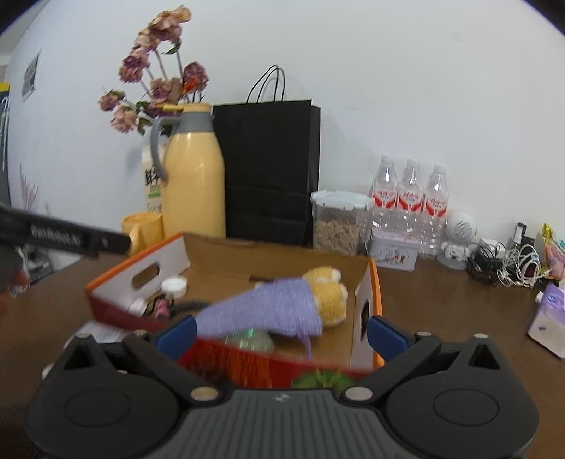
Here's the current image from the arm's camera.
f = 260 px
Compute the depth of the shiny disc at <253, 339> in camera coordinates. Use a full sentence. As far as I can tell, the shiny disc at <253, 339> is 23.9 centimetres from the camera.
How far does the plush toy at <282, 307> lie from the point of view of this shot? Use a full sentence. The distance from the camera to the plush toy at <282, 307> is 27.6 centimetres.
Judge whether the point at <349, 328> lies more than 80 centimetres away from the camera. Nope.
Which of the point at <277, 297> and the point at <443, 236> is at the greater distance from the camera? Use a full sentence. Between the point at <277, 297> and the point at <443, 236>, the greater distance from the camera belongs to the point at <443, 236>.
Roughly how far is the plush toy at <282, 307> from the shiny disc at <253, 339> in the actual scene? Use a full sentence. The vector from the plush toy at <282, 307> to the shiny disc at <253, 339> has a length of 5.2 centimetres.
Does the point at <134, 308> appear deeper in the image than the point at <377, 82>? Nope.
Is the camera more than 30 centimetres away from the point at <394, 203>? Yep.
